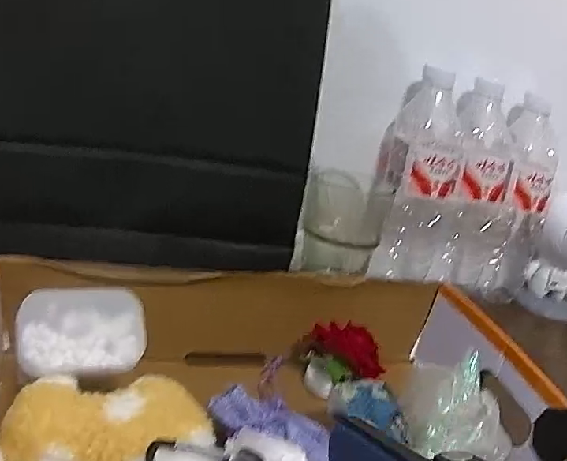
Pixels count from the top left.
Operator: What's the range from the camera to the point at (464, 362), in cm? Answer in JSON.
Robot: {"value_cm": 33.4}
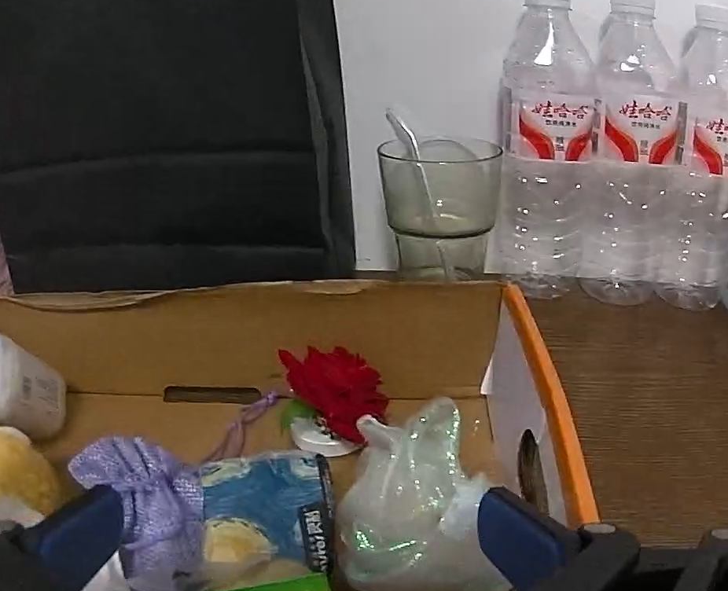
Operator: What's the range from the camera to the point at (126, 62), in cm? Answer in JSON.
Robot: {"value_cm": 32.3}
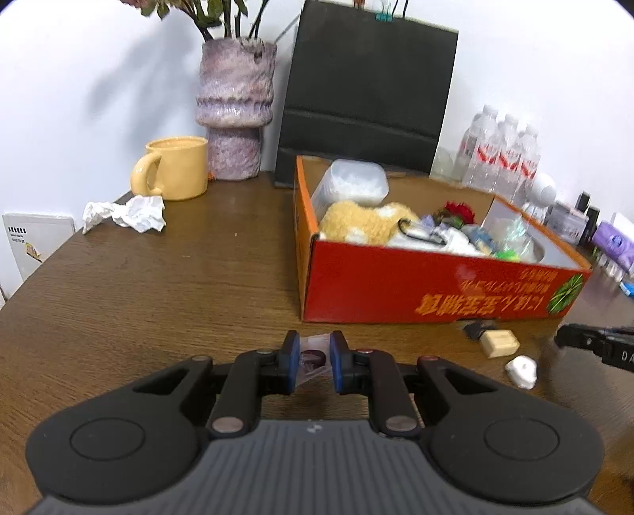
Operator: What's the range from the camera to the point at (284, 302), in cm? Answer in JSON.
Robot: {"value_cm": 23.5}
